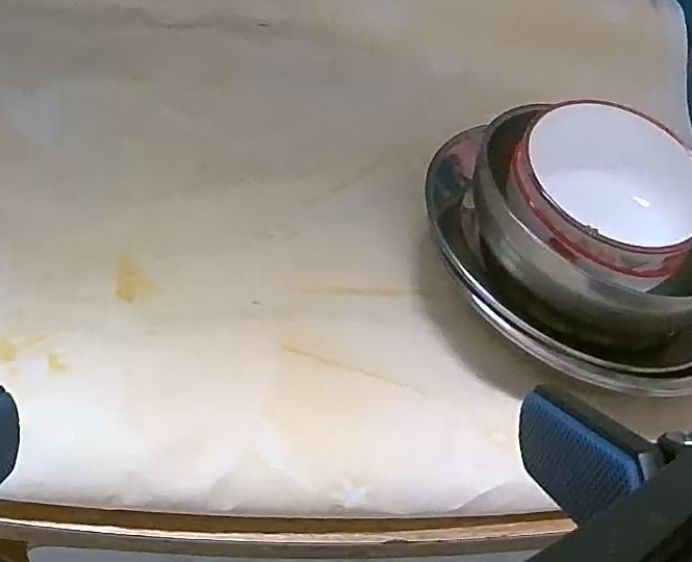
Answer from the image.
> Estimate the real-world distance between the spot at pixel (69,80) and the spot at pixel (218,483). [inches] Answer in JSON.
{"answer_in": 9.5}
> In the actual world, the spot at pixel (477,77) is how far from the spot at pixel (210,59)? [inches] Answer in JSON.
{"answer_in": 6.4}
> Need the closer of the spot at pixel (634,257) and the spot at pixel (477,77) to the camera. Answer in JSON.
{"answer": "spot at pixel (634,257)"}
> Tell me how far into the scene the spot at pixel (218,483) sits, measured from the camera. [inches] Answer in JSON.
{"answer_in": 8.9}
> How much farther from the camera is the spot at pixel (206,97) than the spot at pixel (131,362)? [inches] Answer in JSON.
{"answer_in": 5.3}
> Not the pixel distance, the real one: how far is the spot at pixel (131,362) from the spot at pixel (206,97)? [inches] Answer in JSON.
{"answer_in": 7.2}
